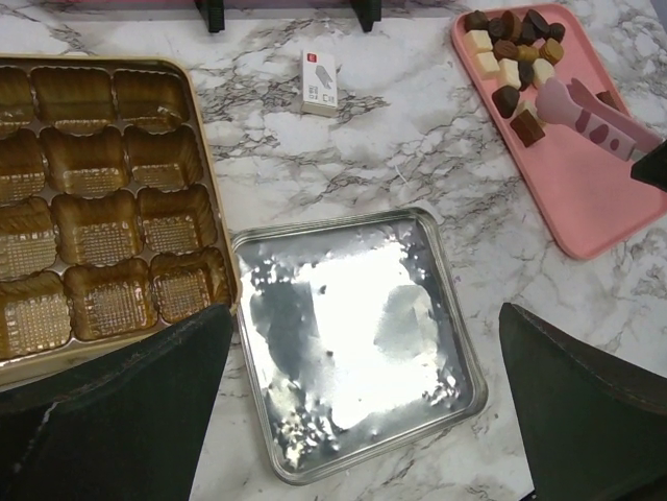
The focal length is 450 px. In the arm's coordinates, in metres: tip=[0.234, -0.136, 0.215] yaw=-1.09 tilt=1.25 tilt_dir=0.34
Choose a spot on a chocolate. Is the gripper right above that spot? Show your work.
Chocolate: pixel (505, 96)
Spot straight below the gripper: (262, 371)
Gap right in the picture ≈ 0.228 m
Gap up in the picture ≈ 0.296 m
Picture right, in the arm's axes = (cos(yaw), sin(yaw)) = (cos(-1.09), sin(-1.09)) = (0.462, -0.887)
Picture up, in the arm's axes = (-sin(yaw), cos(yaw)) = (0.887, 0.462)
Move = gap right × picture right + gap up × picture up = 0.228 × (0.462, -0.887) + 0.296 × (0.887, 0.462) = (0.368, -0.065) m
Goal = tip + move = (0.234, -0.136) + (0.368, -0.065) = (0.602, -0.201) m
Distance to move = √(0.368² + (-0.065)²) = 0.374 m
Lined up (within 0.02 m)? 0.374 ≥ 0.02, so no
